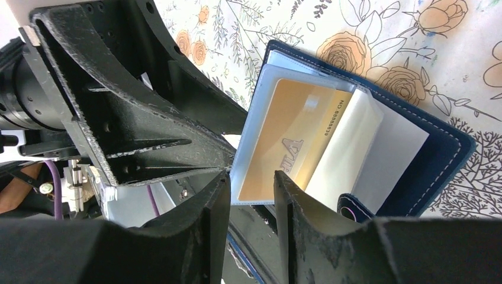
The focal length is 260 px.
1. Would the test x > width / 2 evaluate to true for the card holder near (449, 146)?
Yes
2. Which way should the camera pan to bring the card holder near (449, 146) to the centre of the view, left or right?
Right
